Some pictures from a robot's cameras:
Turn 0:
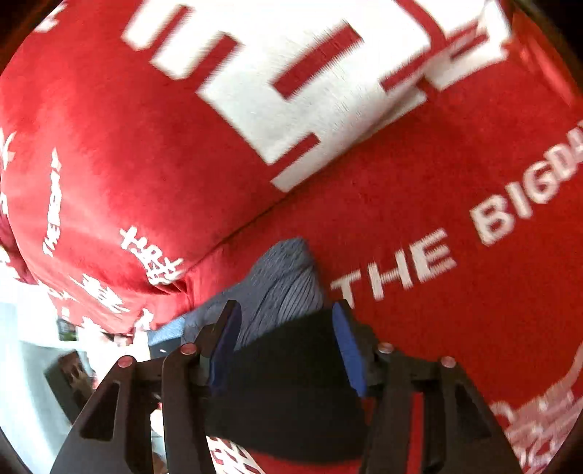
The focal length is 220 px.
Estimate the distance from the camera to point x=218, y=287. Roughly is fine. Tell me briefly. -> The picture puts point x=218, y=287 at a depth of 308 millimeters.
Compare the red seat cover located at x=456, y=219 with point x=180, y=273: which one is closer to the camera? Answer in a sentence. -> In this photo, of the red seat cover located at x=456, y=219 and point x=180, y=273, the one closer to the camera is the red seat cover located at x=456, y=219.
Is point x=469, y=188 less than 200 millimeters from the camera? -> yes
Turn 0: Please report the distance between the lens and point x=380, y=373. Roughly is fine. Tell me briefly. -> The range from the camera to point x=380, y=373 is 64 millimeters.
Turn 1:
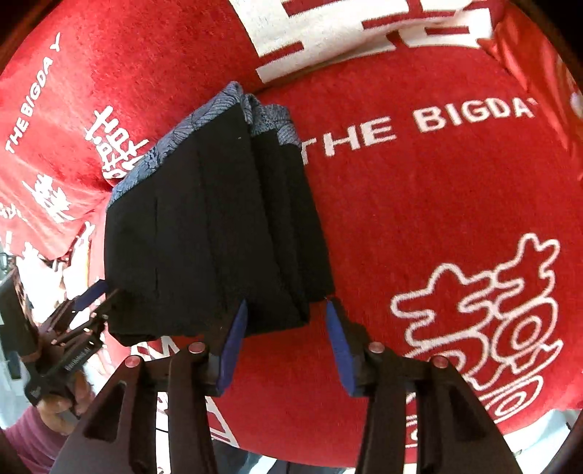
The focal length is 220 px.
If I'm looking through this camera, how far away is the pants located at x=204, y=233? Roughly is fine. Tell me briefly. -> The depth of the pants located at x=204, y=233 is 150 millimeters.
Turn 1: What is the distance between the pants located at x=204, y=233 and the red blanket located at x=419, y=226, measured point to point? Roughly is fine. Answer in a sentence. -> The direct distance between the pants located at x=204, y=233 and the red blanket located at x=419, y=226 works out to 152 millimeters.
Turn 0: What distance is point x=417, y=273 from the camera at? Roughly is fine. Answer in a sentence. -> From where the picture was taken, point x=417, y=273 is about 129 millimeters away.
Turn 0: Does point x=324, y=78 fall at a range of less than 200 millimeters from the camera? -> yes
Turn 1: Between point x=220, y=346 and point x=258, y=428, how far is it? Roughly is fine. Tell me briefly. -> The estimated distance from point x=220, y=346 to point x=258, y=428 is 185 millimeters.
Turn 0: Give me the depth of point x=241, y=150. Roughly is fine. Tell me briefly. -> Along the camera's viewing axis, point x=241, y=150 is 168 millimeters out.
